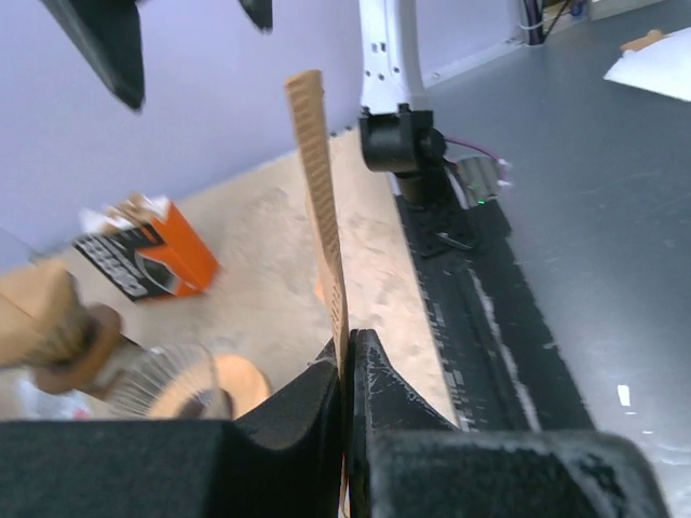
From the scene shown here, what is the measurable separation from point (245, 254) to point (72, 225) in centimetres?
46.6

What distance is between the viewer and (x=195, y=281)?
66.9 cm

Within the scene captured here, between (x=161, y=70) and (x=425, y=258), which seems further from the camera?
(x=161, y=70)

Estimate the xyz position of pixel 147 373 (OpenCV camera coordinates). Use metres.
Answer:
(-0.156, 0.091, 0.379)

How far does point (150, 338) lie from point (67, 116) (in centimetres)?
40.3

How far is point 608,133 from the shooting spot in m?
0.56

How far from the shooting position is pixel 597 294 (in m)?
0.44

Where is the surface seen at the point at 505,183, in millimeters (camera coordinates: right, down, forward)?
(204, -95, 577)

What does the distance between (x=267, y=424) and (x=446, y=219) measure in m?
0.52

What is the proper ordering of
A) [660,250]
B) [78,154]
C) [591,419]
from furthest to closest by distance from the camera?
[78,154], [660,250], [591,419]

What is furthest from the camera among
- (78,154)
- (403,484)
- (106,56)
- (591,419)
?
(78,154)

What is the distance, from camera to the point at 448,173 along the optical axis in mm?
607

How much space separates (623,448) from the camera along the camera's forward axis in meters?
0.03

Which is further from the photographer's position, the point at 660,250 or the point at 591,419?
the point at 660,250

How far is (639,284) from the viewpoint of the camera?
0.43 meters

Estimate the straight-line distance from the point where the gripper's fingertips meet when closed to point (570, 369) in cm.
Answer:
34.1

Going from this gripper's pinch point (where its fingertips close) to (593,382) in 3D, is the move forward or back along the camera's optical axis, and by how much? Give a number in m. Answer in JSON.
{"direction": "forward", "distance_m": 0.248}

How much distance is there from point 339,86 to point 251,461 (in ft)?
2.68

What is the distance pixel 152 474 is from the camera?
0.105ft

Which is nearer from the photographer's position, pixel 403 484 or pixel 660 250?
pixel 403 484

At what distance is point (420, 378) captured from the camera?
0.47 meters

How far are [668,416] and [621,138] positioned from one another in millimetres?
345

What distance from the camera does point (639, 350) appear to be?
39.5cm

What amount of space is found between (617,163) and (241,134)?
0.61 metres

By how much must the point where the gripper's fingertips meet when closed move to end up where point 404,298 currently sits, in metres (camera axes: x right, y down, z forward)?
(0.066, 0.020, 0.395)

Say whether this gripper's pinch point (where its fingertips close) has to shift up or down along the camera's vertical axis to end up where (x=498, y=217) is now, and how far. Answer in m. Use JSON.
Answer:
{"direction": "up", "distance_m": 0.077}

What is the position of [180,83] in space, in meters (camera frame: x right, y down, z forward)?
(-0.262, -0.281, 0.766)
